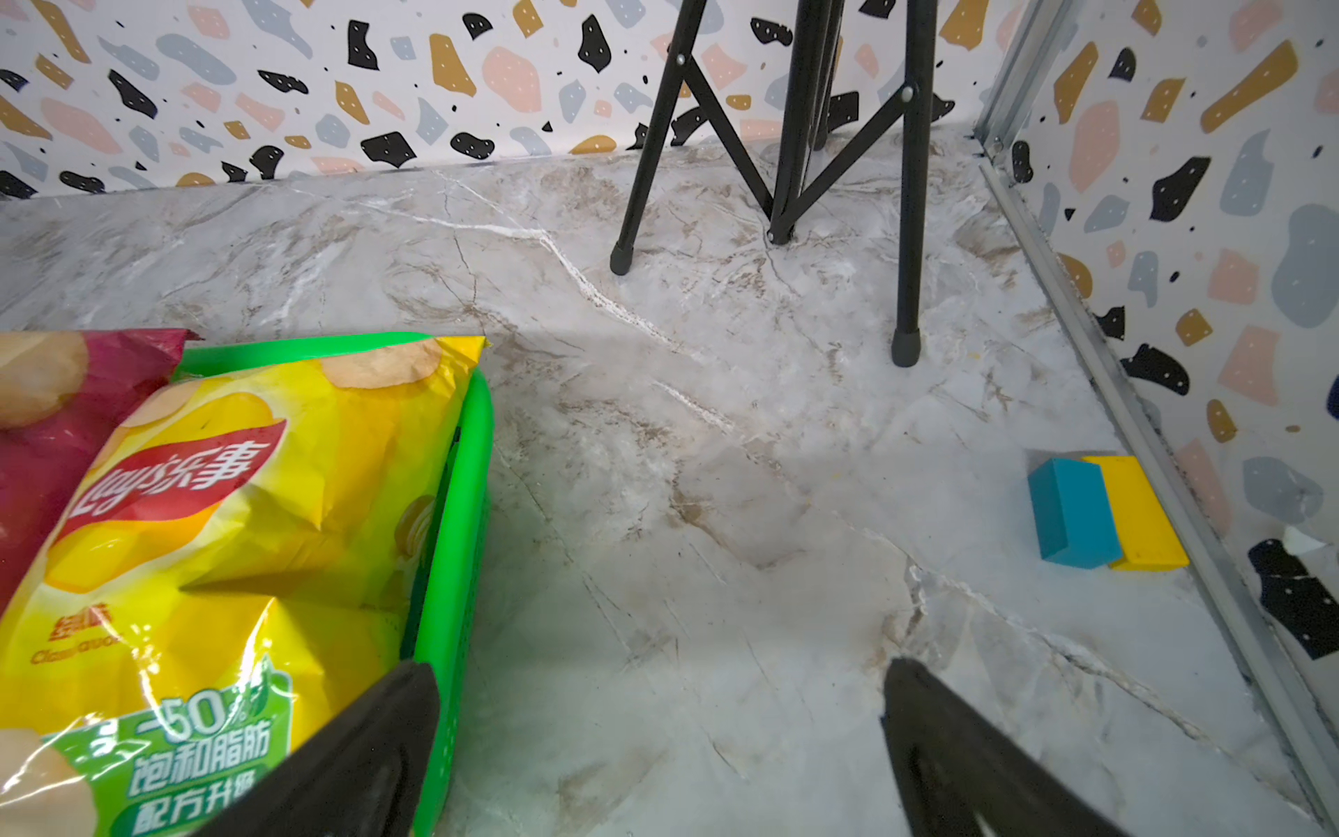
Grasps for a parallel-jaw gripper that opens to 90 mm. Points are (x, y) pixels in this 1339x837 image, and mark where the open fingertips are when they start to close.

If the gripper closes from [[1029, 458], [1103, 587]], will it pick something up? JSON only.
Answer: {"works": true}

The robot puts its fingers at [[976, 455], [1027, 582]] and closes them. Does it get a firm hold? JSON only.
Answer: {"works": false, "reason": "misses"}

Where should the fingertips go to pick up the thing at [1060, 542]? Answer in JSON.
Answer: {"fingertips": [[1059, 454], [1114, 584]]}

